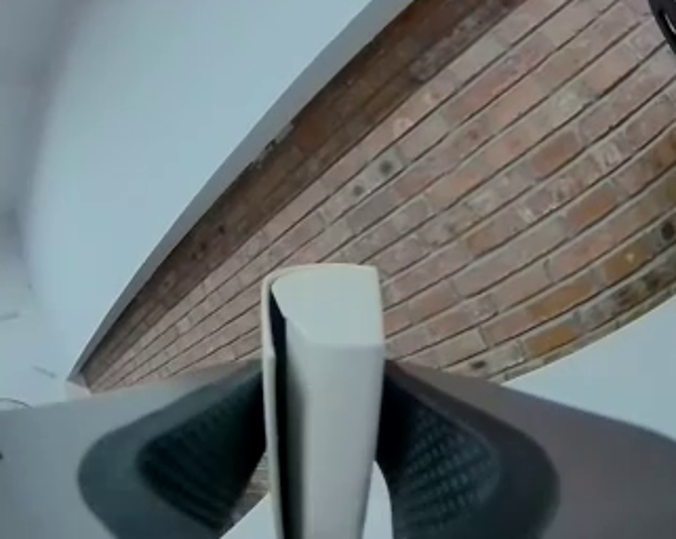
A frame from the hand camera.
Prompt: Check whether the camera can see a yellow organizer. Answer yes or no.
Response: No

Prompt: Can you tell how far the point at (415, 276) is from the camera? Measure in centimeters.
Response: Roughly 70.7 centimeters

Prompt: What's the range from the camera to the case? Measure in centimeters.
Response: Roughly 9.2 centimeters

